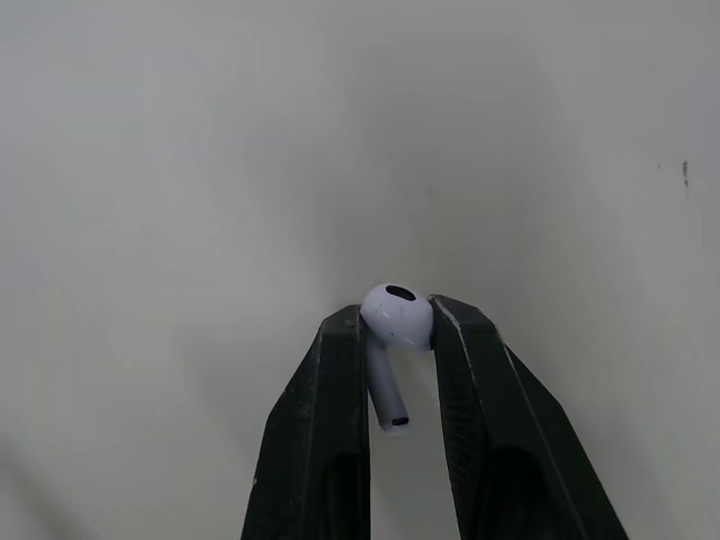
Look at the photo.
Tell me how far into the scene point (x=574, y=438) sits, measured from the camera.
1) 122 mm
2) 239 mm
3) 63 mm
3
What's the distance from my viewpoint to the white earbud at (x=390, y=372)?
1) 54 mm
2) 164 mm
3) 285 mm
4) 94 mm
4
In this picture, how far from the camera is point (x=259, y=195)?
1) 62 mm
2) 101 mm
2
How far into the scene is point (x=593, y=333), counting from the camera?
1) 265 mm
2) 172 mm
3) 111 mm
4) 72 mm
3
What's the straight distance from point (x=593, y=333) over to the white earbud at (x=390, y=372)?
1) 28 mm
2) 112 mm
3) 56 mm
3
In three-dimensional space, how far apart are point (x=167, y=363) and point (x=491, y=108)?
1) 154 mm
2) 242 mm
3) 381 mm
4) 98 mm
4
